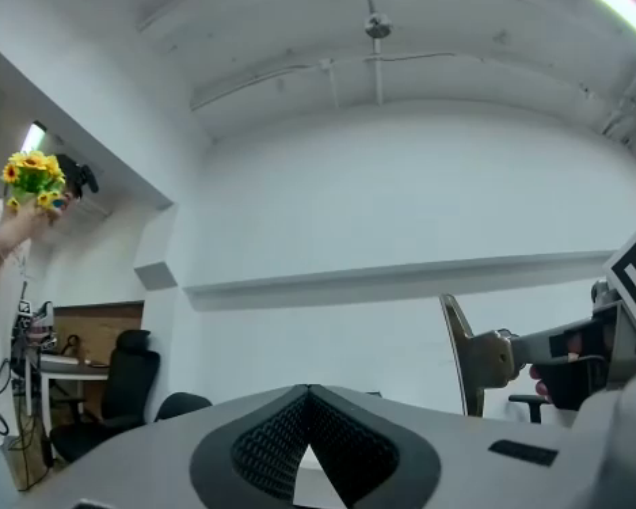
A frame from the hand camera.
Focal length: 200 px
Weighing the point at [303, 164] against the point at [143, 410] for camera distance, the nearer is the point at [143, 410].
From where the picture was taken, the point at [387, 254] is about 1.111 m away.
From where the picture was taken, the point at [284, 152] is about 1.700 m away.
The nearer to the camera, of the point at [133, 159] and the point at [440, 383], is the point at [440, 383].
Relative to the camera, the point at [311, 395] sits at a depth of 0.087 m.
